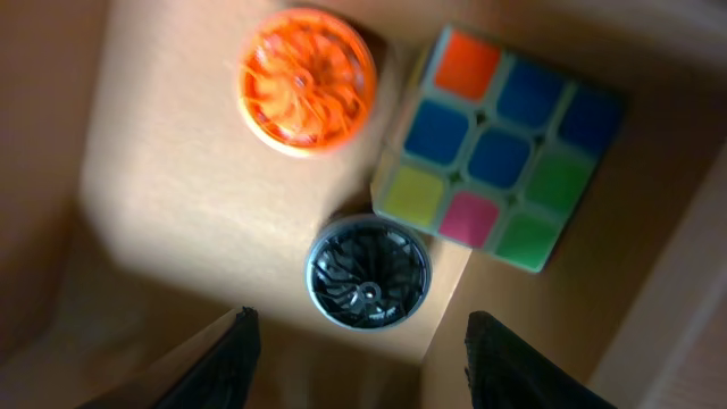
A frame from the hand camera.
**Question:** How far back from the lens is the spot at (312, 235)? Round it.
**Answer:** The camera is 7 inches from the spot at (312, 235).

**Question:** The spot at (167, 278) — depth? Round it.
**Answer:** Its depth is about 7 inches.

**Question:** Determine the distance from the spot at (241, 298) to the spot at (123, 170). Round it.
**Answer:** roughly 3 inches

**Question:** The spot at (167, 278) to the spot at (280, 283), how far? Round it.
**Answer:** The distance is about 2 inches.

